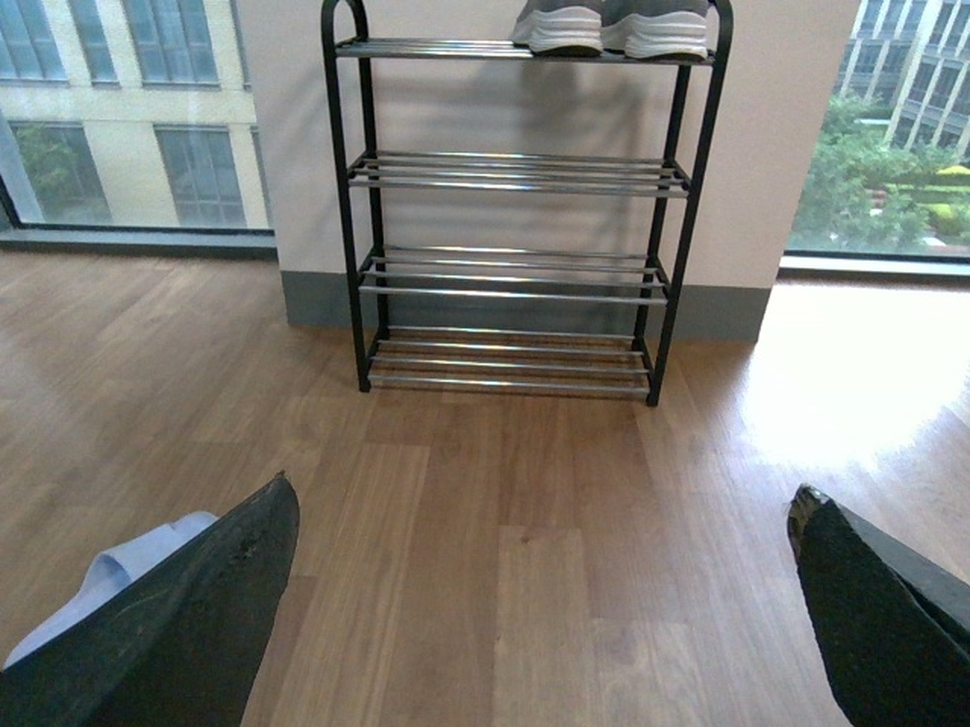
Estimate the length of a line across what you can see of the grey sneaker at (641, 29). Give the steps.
Real span ≈ 11.4 cm
Edge pixels: (602, 29), (705, 29)
Apparent span = 705 − 602 = 103 px
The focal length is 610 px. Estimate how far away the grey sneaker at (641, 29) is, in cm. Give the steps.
Depth = focal length × real span ÷ apparent span = 610 × 11.4 ÷ 103 = 67.5 cm
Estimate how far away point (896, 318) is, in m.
1.251
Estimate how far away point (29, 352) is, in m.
1.119
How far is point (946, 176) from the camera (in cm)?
144.1
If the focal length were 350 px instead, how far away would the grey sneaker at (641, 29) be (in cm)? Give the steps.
Depth = focal length × real span ÷ apparent span = 350 × 11.4 ÷ 103 = 38.7 cm
